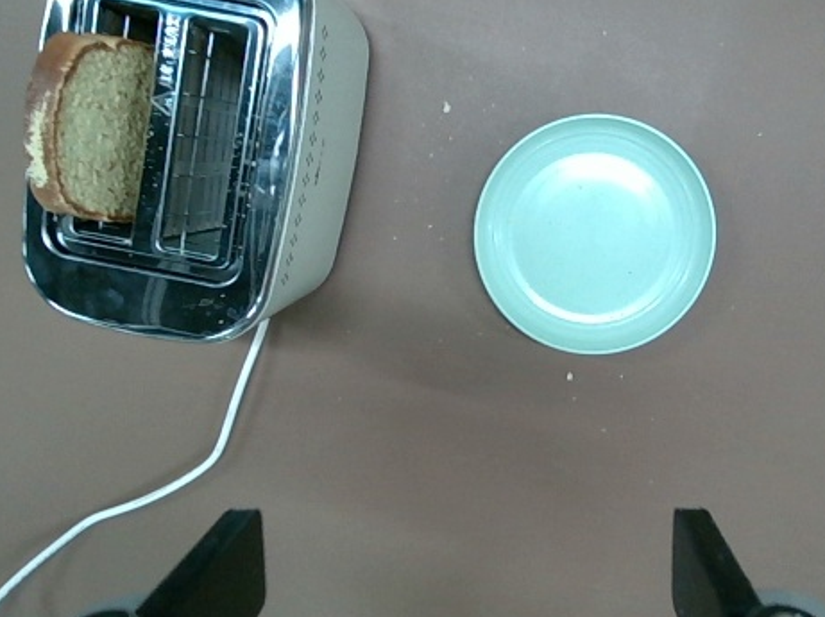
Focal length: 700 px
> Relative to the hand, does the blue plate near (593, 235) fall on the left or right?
It's right for the blue plate near (593, 235).
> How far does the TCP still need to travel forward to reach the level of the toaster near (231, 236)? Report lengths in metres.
Still 0.252 metres.
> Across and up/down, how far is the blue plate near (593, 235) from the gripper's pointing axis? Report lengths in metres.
Go 0.076 metres right and 0.047 metres up.
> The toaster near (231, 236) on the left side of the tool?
yes
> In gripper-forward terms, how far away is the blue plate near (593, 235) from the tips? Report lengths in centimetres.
About 42.8 centimetres along the axis.
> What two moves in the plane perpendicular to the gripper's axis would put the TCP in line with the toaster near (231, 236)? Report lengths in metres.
Move 0.158 metres left and 0.055 metres up.
